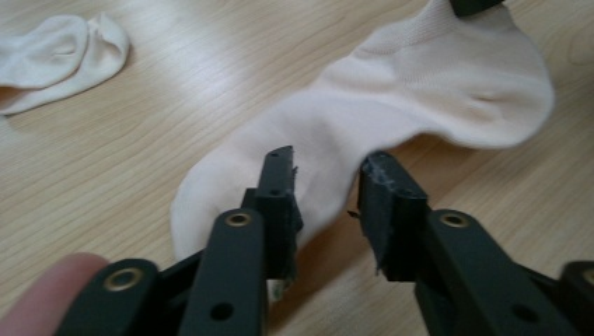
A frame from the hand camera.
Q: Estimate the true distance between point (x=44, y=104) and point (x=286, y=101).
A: 169 millimeters.
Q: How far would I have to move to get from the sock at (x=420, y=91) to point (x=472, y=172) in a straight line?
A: 45 millimeters.
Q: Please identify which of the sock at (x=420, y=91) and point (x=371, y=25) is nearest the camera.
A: The sock at (x=420, y=91).
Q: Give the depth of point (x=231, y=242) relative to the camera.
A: 65 millimeters.
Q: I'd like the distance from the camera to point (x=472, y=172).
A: 139 millimeters.
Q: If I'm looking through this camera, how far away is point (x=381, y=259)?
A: 80 millimeters.
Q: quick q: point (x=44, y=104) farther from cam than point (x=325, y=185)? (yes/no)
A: Yes.
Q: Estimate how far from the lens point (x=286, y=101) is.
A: 147 millimeters.
